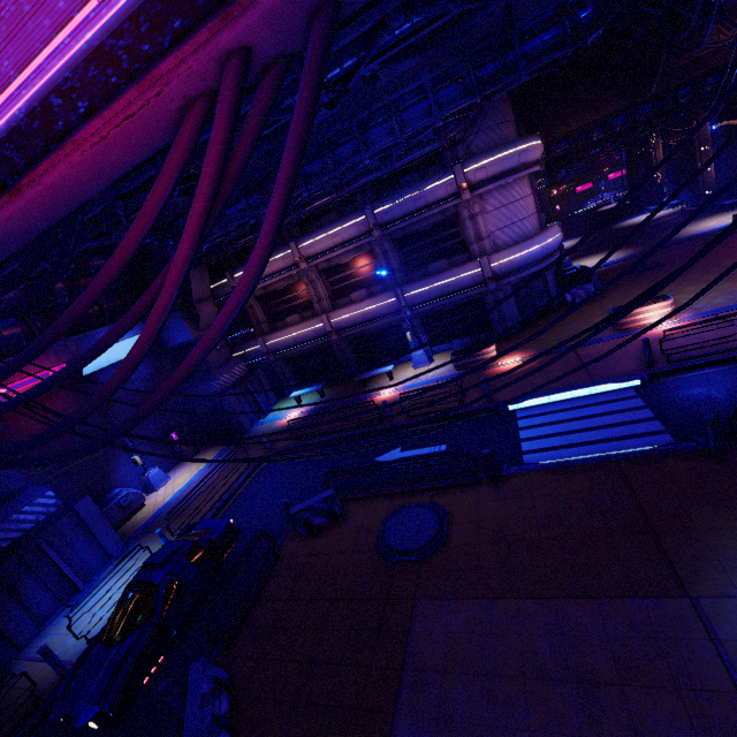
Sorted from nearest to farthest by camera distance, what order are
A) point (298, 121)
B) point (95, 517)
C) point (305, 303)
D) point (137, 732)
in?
point (298, 121)
point (137, 732)
point (95, 517)
point (305, 303)

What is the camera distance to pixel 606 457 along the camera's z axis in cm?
984

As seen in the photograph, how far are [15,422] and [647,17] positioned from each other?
1262 inches

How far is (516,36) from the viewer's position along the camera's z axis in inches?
397

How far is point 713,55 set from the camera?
19922 millimetres

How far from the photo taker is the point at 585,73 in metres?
21.8

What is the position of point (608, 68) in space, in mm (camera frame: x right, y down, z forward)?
(12675, -15836, 19453)

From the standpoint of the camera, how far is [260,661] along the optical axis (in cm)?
823

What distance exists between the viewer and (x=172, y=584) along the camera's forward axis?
32.4ft

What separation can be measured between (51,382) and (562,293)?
4819 mm

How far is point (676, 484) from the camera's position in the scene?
27.3ft

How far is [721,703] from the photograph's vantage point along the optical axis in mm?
5027

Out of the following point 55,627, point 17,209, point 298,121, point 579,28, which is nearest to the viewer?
point 298,121

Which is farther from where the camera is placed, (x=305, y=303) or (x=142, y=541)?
(x=305, y=303)

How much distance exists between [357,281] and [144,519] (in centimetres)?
1667

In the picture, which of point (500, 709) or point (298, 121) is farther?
point (500, 709)

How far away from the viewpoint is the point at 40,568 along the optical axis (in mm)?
12703

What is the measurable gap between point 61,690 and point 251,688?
4717mm

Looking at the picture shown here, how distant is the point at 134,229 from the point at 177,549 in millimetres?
11083

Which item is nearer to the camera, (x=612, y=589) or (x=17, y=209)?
(x=17, y=209)

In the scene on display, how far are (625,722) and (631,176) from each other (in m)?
58.4

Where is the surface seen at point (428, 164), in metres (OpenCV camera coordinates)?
(3.14, -10.60, 19.11)

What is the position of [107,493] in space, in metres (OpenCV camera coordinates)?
(-13.17, 6.31, 18.61)
